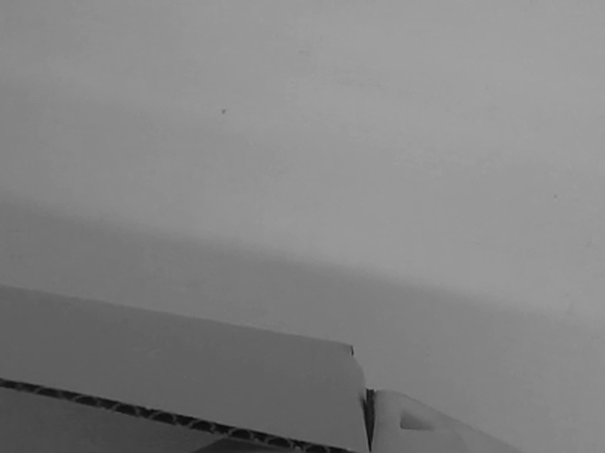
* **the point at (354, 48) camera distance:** 30cm
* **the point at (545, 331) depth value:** 22cm
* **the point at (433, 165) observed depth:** 26cm
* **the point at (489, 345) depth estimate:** 21cm
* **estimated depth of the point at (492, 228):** 24cm
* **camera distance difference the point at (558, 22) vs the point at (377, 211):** 7cm
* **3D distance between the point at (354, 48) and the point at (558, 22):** 12cm
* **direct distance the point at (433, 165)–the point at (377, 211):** 4cm
